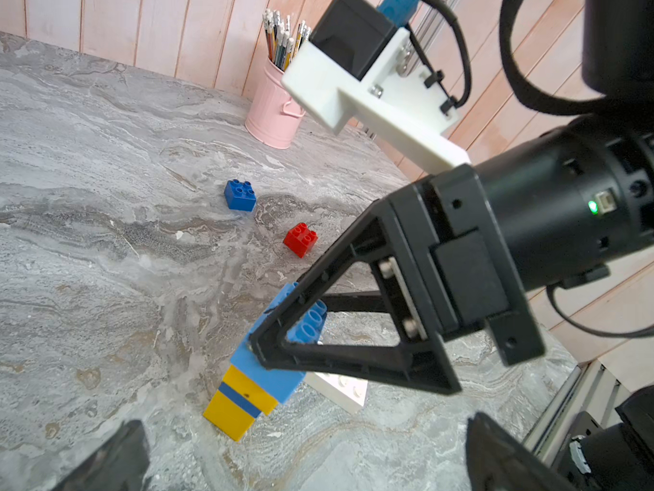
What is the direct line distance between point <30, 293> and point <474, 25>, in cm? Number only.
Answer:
88.4
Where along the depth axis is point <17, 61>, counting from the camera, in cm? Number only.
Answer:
38.2
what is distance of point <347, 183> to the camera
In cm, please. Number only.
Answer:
60.1
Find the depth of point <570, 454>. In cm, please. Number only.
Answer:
38.4
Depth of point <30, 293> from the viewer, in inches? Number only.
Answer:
8.8
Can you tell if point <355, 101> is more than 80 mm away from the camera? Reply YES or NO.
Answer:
YES
